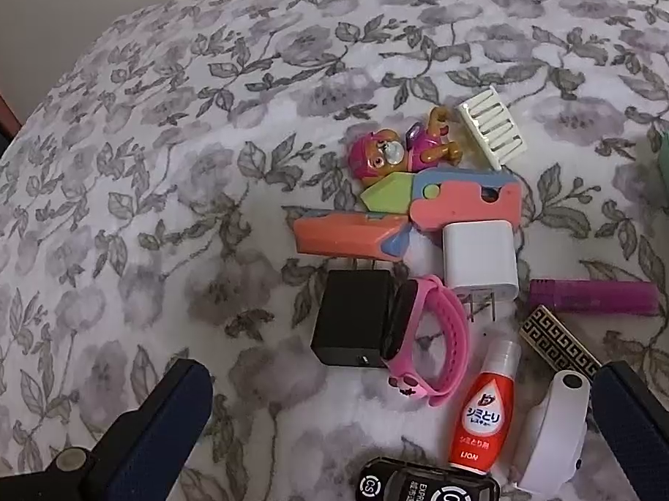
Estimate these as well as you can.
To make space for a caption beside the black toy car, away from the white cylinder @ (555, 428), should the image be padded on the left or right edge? left
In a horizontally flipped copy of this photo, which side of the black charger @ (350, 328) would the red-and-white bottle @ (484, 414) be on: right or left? left
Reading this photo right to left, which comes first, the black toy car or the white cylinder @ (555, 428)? the white cylinder
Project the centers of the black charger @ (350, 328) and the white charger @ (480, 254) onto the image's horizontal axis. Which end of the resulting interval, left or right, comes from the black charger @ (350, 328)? left
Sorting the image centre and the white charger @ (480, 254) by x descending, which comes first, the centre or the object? the object
